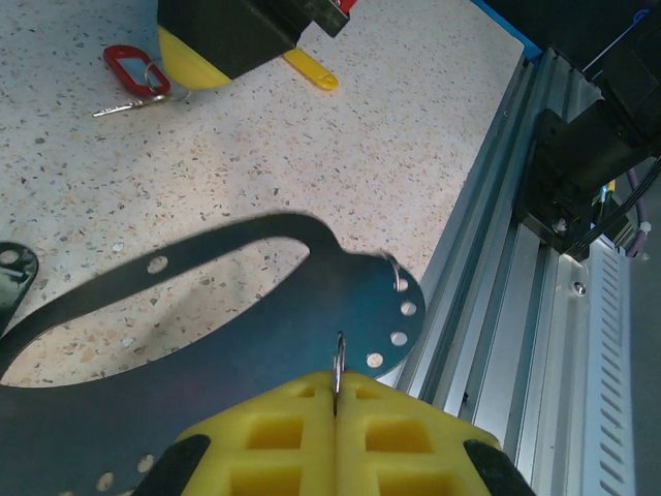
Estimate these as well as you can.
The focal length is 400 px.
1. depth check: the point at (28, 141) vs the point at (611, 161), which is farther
point at (611, 161)
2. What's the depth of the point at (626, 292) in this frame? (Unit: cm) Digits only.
32.7
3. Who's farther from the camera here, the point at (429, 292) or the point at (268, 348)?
point at (429, 292)
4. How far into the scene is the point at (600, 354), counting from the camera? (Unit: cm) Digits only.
27.3
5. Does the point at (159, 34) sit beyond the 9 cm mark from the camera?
Yes
